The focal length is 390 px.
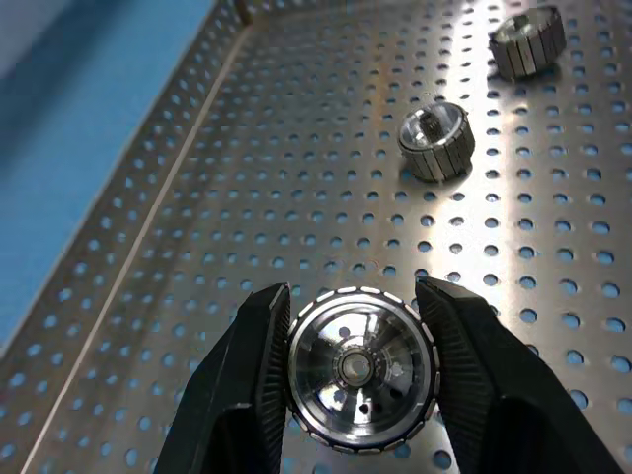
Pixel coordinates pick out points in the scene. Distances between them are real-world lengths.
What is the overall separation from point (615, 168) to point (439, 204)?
0.095m

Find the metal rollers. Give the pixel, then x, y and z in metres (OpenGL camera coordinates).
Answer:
(360, 370), at (0.010, -0.030, -0.089)

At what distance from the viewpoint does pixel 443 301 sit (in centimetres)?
8.8

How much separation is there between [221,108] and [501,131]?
22.9 centimetres

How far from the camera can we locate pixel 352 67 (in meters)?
0.325

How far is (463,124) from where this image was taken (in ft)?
0.718

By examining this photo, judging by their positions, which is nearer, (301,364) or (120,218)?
(301,364)

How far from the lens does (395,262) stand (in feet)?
0.736

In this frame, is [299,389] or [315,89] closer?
[299,389]

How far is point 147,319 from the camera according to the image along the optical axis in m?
0.251

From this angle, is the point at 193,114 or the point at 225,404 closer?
the point at 225,404

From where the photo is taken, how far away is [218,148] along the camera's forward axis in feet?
1.048

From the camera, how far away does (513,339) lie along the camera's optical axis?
0.071 metres

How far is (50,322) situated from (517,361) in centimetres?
26.8

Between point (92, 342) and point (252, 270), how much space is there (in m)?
0.116

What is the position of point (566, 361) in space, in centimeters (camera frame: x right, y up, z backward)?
(11.3, -5.6, -17.4)

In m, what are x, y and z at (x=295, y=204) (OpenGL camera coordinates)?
(-0.014, 0.023, -0.267)

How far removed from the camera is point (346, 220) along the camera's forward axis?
0.248m
